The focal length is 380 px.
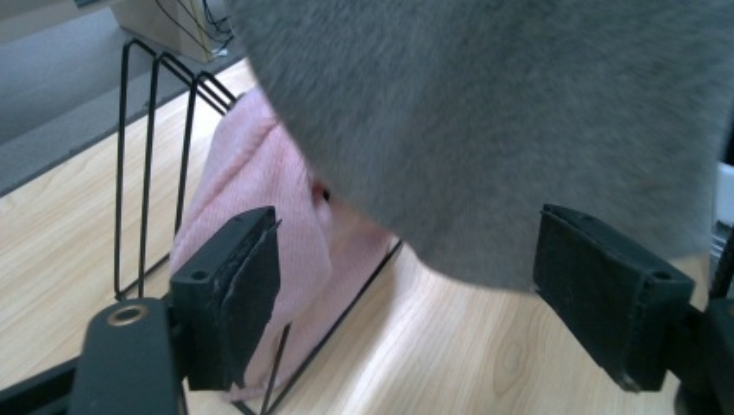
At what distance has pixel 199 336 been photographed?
0.068 m

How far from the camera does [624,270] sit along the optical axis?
0.070 meters

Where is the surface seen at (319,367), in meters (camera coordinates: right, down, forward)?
(-0.035, 0.118, 0.275)

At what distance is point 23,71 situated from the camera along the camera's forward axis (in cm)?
144.4

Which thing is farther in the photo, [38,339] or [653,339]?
[38,339]

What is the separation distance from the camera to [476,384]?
273 mm

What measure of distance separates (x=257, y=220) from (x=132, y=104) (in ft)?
5.146

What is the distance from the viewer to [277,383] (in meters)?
0.259

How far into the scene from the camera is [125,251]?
327 mm

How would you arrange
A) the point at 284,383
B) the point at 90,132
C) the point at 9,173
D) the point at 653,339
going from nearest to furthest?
the point at 653,339, the point at 284,383, the point at 9,173, the point at 90,132

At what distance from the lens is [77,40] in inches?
63.22

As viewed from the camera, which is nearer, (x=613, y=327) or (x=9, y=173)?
(x=613, y=327)

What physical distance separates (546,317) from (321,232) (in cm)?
24.2

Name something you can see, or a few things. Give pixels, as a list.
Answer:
- hanging grey hat (502, 111)
- black wire rack (148, 156)

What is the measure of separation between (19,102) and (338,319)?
5.442 ft

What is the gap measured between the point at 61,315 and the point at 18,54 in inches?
72.36

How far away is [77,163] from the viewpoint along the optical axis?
1.277 ft

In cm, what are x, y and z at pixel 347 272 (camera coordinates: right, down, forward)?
(-1.6, 4.9, 28.6)
